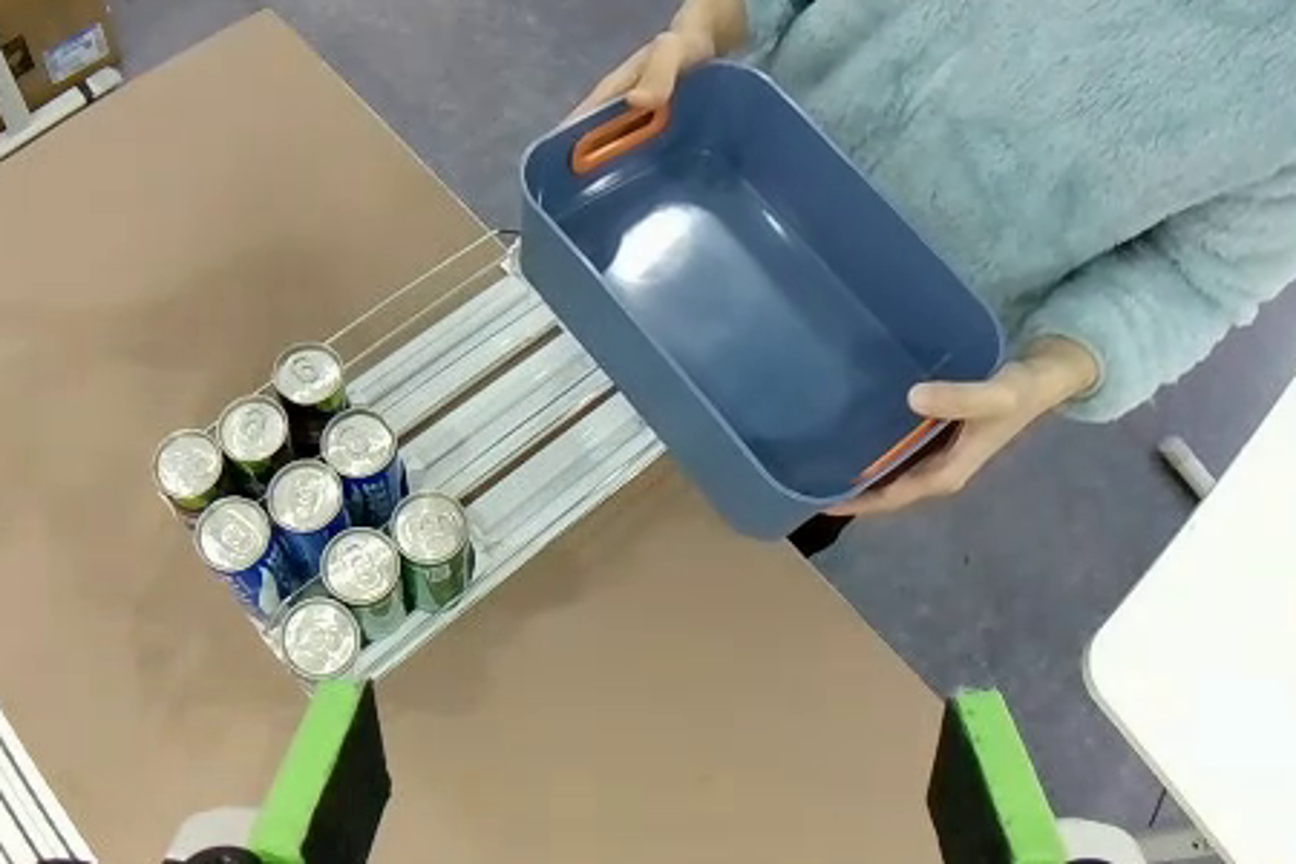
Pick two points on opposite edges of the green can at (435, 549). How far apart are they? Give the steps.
True size ≈ 4.8 cm
Opposite edges: (400, 558), (470, 541)
Apparent size = √((470 − 400)² + (558 − 541)²) = 72 px
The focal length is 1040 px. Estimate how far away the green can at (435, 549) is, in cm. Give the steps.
Distance from the camera = focal length × true size ÷ apparent size = 1040 × 4.8 ÷ 72 = 69.3 cm
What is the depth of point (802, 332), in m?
0.701
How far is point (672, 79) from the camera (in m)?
0.663
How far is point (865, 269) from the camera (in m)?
0.688
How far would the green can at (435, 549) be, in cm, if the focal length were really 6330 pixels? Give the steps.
Distance from the camera = focal length × true size ÷ apparent size = 6330 × 4.8 ÷ 72 = 422.0 cm
